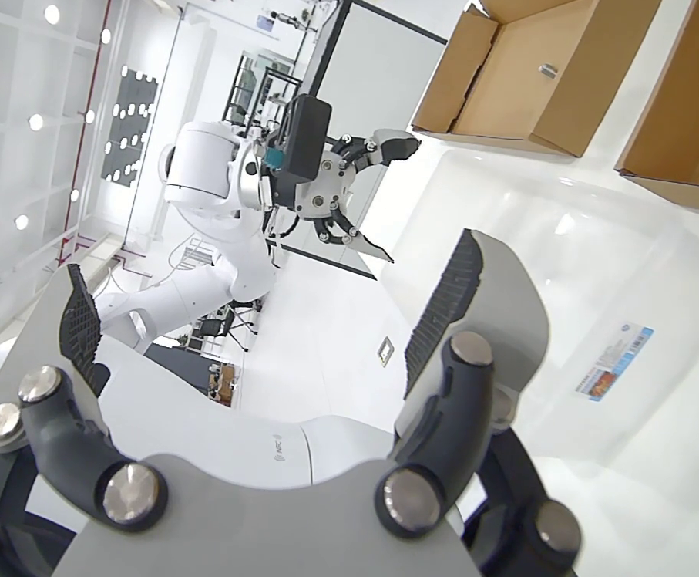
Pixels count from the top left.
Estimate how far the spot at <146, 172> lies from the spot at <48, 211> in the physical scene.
1.53 metres
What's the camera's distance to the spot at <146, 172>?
5.21 metres
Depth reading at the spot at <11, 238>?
4.02 metres
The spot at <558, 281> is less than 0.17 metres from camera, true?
no
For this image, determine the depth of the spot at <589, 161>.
0.41 metres
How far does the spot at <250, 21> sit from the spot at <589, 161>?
5.82 metres
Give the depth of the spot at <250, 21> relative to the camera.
4.65 metres
